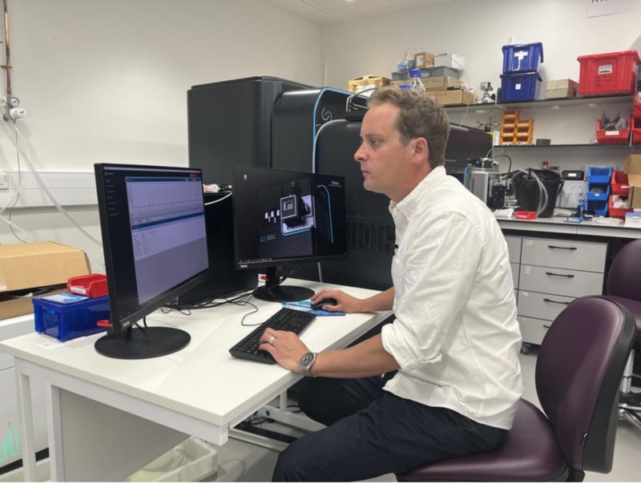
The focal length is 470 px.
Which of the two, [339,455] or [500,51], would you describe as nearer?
[339,455]

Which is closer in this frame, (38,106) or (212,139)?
(212,139)

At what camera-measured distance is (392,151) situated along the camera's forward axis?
1.26 meters

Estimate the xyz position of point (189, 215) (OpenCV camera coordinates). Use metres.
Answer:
(-0.39, -0.08, 1.39)

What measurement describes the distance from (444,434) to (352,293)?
0.78m

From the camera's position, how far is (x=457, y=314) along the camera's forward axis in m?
1.12

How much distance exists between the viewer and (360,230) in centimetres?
200

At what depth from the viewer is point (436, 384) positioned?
45.4 inches

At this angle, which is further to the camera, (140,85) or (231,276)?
(140,85)

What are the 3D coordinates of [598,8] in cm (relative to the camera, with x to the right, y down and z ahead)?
(236, -198, 402)

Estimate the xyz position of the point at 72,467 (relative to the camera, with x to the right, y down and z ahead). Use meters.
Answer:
(-0.64, 0.58, 1.22)

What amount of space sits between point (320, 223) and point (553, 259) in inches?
77.4

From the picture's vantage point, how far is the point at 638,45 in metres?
3.85

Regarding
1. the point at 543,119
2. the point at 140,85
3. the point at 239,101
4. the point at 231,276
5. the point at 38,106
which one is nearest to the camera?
the point at 231,276

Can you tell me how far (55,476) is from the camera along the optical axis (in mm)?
1182

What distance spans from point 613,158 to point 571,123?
46cm

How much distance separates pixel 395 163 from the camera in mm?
1268

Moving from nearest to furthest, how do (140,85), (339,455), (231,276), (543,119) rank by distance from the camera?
(339,455), (231,276), (140,85), (543,119)

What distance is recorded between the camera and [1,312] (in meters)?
1.84

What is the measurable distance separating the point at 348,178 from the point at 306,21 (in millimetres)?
4177

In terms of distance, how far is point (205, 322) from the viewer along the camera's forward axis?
1459 mm

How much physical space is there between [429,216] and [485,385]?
42cm

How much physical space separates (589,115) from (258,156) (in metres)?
3.32
